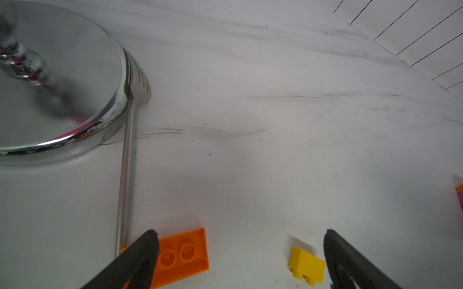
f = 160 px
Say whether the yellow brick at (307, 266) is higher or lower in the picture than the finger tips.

lower

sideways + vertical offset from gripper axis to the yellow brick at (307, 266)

right 7 cm, then down 9 cm

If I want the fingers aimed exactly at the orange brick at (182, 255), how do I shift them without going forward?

left 5 cm, then down 5 cm

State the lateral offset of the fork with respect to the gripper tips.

left 10 cm

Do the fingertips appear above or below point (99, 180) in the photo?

below

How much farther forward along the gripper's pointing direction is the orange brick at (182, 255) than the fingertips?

2 cm

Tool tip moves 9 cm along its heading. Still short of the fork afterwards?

no

